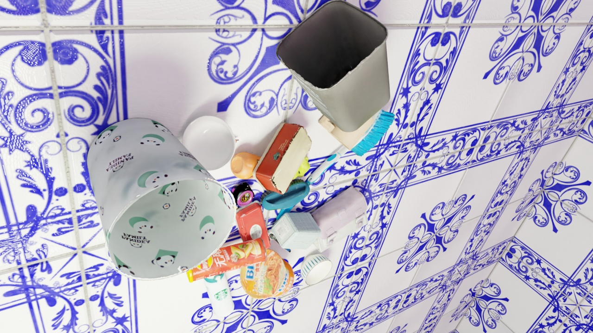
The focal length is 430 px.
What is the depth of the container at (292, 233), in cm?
127.2
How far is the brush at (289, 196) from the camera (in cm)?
117.9
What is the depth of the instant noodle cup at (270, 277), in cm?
131.1
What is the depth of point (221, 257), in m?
1.12
